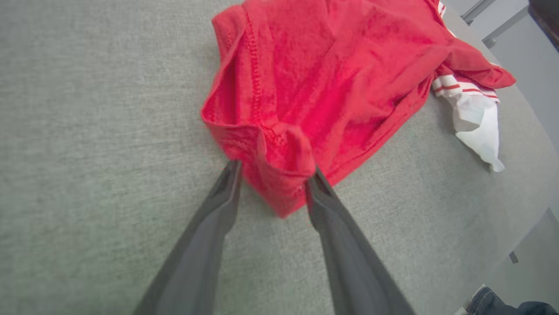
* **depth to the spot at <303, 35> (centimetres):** 13.4
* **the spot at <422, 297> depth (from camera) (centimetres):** 14.5
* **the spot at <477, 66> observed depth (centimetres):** 24.3
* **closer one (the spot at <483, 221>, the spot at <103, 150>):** spot at <103, 150>
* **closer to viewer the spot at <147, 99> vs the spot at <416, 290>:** spot at <147, 99>
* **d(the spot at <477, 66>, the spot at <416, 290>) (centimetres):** 26.0
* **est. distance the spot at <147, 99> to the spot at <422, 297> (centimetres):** 21.8
